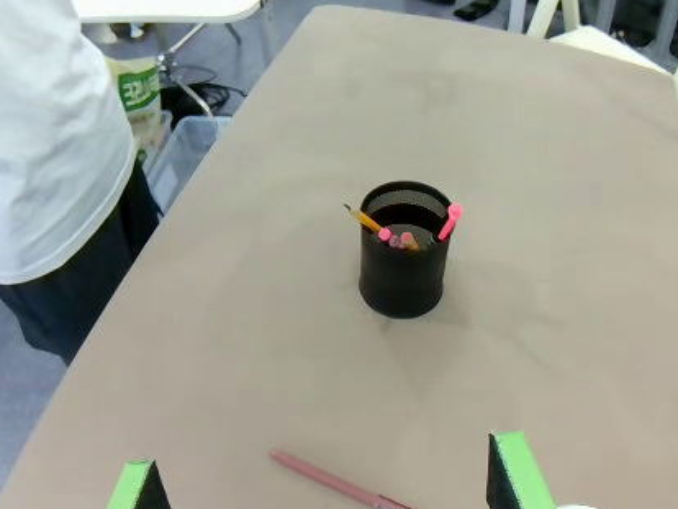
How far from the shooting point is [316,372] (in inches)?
20.61

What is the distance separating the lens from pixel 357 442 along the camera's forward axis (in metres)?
0.479

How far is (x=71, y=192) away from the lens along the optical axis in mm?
742

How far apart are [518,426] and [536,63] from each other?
1.893 ft

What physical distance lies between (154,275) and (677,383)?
1.760 feet

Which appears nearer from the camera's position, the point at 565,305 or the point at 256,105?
the point at 565,305

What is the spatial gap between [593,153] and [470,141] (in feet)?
0.529

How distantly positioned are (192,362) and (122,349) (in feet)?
0.247

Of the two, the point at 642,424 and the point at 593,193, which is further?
the point at 593,193

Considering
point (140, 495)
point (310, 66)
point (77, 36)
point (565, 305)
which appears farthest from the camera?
point (310, 66)

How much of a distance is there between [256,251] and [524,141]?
36.2cm

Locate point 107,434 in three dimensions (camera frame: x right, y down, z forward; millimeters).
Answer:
(-207, 160, 486)

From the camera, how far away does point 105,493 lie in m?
0.450

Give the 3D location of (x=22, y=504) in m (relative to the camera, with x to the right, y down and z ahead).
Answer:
(-0.280, 0.219, 0.440)

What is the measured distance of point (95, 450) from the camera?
1.560 ft

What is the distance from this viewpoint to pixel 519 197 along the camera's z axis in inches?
25.72

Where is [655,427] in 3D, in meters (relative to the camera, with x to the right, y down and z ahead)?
(0.289, 0.152, 0.470)

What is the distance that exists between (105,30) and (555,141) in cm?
288.8

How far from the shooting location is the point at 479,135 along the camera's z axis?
0.724m

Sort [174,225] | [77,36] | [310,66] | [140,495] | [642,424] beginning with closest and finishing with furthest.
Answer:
1. [140,495]
2. [642,424]
3. [174,225]
4. [77,36]
5. [310,66]

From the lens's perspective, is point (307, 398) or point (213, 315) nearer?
point (307, 398)

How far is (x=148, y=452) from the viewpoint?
47.6 centimetres

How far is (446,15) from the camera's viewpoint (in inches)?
109.74
